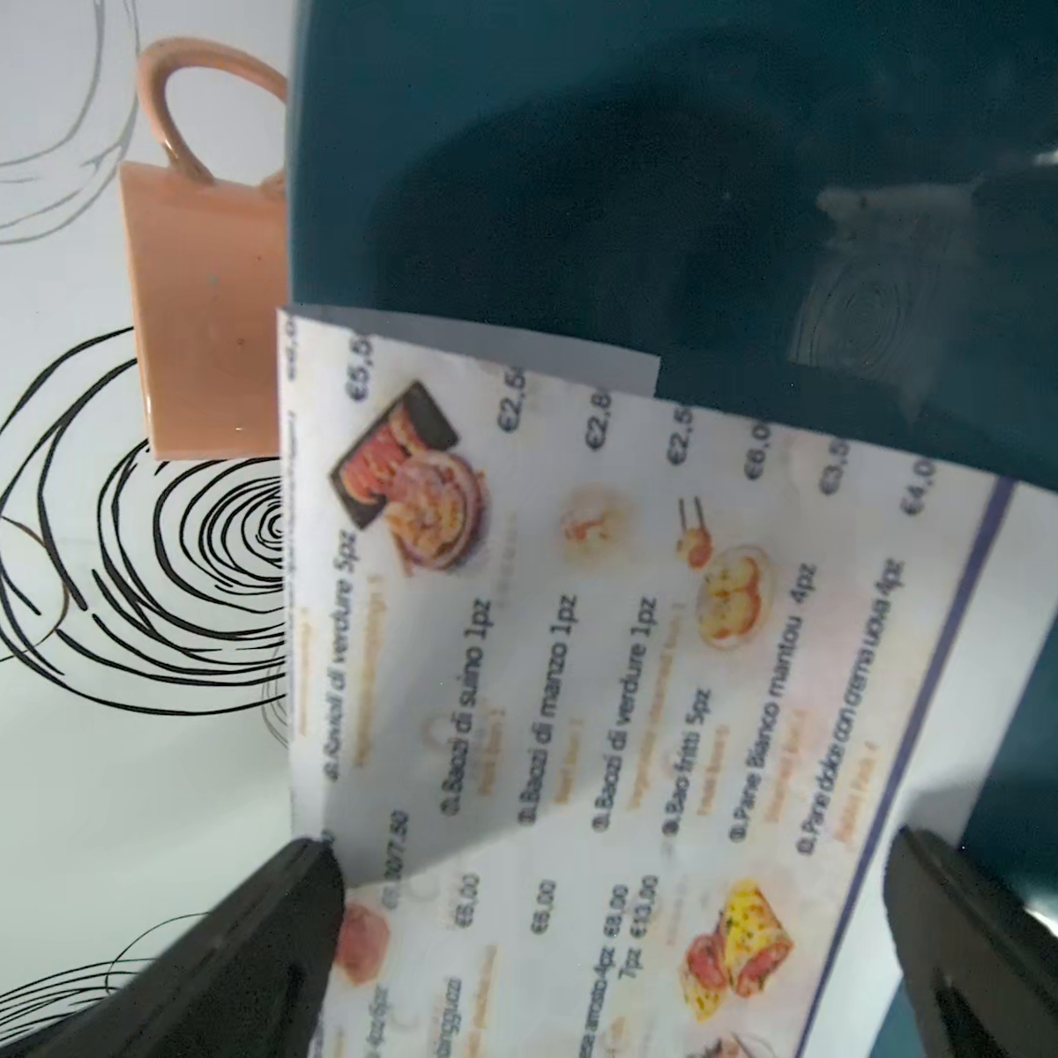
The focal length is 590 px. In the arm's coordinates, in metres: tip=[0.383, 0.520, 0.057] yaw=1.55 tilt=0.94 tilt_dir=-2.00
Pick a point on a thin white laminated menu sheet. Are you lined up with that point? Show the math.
Thin white laminated menu sheet: at (668, 641)
Where the gripper would land, going straight down: (617, 864)
Offset right in the image ≈ 0.009 m
Offset up in the image ≈ 0.037 m
Image right, in the arm's axes = (cos(yaw), sin(yaw)) = (cos(1.55), sin(1.55)) = (0.021, 1.000)
Image up, in the arm's axes = (-sin(yaw), cos(yaw)) = (-1.000, 0.021)
Move = offset right · image right + offset up · image up = 0.009 · (0.021, 1.000) + 0.037 · (-1.000, 0.021) = (-0.037, 0.010) m
Target = tip + move = (0.383, 0.520) + (-0.037, 0.010) = (0.346, 0.530) m
Length of the move = √((-0.037)² + 0.010²) = 0.038 m
Lined up (within 0.02 m)? 0.038 ≥ 0.02, so no
